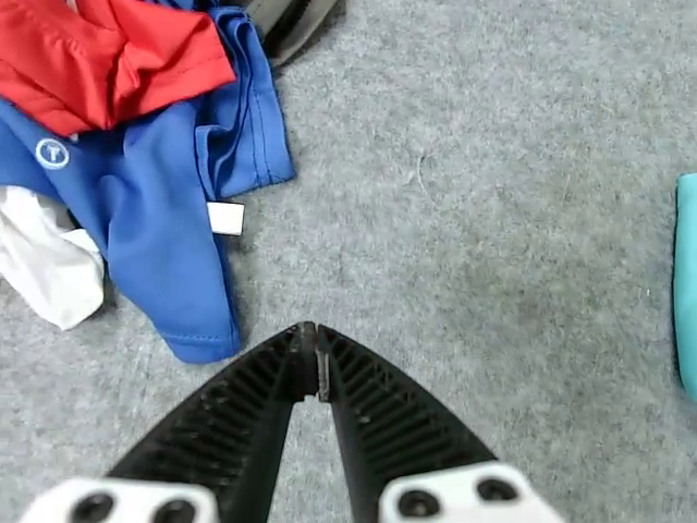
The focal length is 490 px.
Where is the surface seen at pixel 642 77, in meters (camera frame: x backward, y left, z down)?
(-0.280, -0.173, -0.100)

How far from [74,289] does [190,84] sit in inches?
4.36

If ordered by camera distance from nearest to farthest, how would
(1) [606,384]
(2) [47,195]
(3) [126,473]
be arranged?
1. (3) [126,473]
2. (2) [47,195]
3. (1) [606,384]

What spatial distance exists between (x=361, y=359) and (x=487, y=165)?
0.611 feet

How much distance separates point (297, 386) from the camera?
0.121 metres

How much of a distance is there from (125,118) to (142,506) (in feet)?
0.686

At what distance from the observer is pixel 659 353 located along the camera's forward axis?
10.03 inches

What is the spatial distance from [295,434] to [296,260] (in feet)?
0.281

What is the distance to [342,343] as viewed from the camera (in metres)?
0.122

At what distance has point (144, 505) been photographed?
0.236 ft

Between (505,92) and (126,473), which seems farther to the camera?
(505,92)

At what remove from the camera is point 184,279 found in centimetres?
22.6

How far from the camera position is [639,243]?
263 mm

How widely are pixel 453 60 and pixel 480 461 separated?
24.5 cm

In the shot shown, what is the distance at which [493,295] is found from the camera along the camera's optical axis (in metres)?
0.257

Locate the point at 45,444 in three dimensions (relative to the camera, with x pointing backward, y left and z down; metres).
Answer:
(-0.240, 0.140, 0.091)

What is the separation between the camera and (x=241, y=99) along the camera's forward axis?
260 millimetres

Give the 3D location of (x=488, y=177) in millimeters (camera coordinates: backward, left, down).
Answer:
(-267, -83, -42)

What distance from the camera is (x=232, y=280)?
253mm

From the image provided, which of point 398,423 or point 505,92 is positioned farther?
point 505,92

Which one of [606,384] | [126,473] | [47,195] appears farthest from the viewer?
[606,384]

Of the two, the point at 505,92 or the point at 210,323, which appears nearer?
the point at 210,323

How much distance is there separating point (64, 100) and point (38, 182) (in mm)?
37
